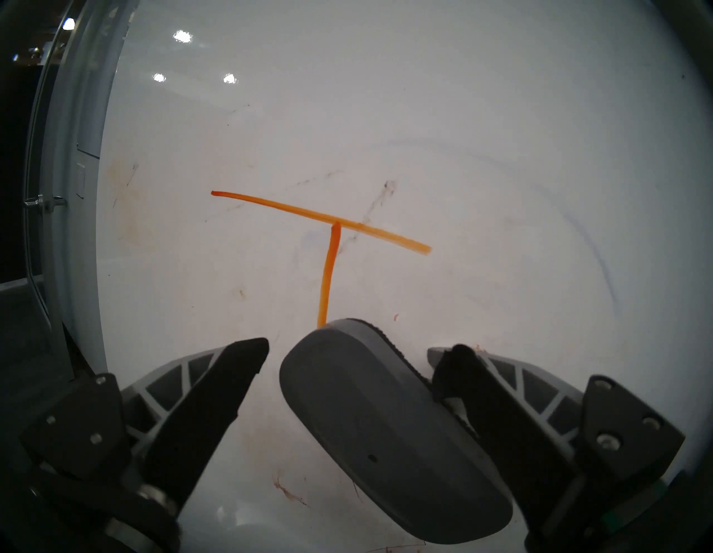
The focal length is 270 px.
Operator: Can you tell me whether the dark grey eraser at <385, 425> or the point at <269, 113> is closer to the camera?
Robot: Out of the dark grey eraser at <385, 425> and the point at <269, 113>, closest to the camera is the dark grey eraser at <385, 425>.
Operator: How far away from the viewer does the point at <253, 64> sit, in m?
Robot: Along the camera's viewing axis, the point at <253, 64> is 0.124 meters out.
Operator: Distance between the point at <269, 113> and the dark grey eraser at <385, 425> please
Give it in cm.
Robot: The dark grey eraser at <385, 425> lies at a distance from the point at <269, 113> of about 15.0 centimeters.
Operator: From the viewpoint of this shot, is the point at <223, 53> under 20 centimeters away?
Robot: yes
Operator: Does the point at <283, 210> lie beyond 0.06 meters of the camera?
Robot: yes
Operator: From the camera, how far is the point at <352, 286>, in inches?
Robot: The depth of the point at <352, 286> is 4.9 inches.
